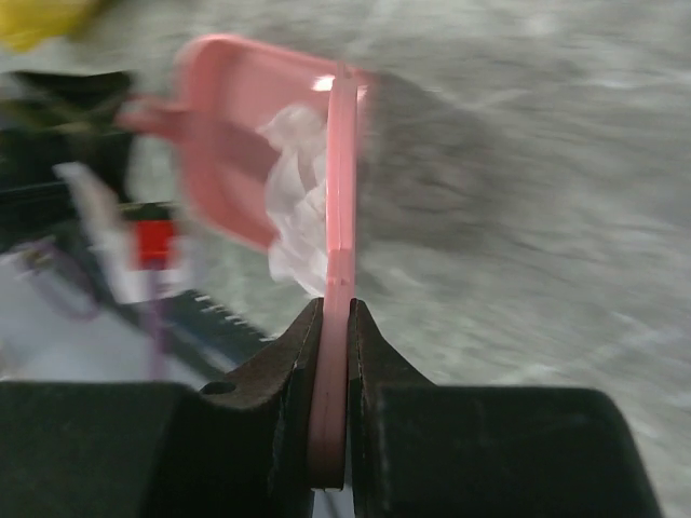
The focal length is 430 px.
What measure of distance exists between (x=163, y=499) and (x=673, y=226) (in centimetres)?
24.7

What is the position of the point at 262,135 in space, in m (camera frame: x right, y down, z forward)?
(-0.063, -0.085, 0.297)

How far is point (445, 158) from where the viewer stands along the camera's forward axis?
24.7 centimetres

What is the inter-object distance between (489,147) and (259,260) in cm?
21.0

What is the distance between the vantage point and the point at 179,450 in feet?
0.106

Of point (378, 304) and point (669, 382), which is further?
point (378, 304)

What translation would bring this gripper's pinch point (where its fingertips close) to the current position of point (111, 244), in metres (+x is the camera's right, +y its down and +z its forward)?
(-0.109, -0.024, 0.051)

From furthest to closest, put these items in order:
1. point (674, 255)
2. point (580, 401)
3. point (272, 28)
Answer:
point (272, 28), point (674, 255), point (580, 401)

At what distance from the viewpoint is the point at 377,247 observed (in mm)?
296

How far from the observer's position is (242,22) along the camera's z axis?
275mm

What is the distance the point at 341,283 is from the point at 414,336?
190 millimetres

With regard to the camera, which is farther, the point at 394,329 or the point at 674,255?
the point at 394,329

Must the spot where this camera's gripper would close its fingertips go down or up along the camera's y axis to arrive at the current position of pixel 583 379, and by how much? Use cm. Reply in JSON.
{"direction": "down", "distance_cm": 5.8}

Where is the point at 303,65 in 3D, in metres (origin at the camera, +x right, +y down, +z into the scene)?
(-0.031, -0.118, 0.261)

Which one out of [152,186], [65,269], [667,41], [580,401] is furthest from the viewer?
[65,269]

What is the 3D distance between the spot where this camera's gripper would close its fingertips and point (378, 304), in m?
0.169

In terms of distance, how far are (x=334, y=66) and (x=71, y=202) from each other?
0.549 feet

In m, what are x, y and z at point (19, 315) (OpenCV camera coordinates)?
(-0.548, 0.097, 0.690)

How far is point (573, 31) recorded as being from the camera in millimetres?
194

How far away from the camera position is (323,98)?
0.267 m

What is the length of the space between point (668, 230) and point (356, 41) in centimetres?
19.4

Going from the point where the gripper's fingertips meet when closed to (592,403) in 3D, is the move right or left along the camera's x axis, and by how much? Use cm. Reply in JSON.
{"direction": "right", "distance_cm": 2.6}

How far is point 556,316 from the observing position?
25.4 centimetres

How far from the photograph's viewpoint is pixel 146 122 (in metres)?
0.283

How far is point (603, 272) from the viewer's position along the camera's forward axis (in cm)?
23.1

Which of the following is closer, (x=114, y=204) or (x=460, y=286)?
(x=114, y=204)

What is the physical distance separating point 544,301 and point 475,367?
2.87 inches
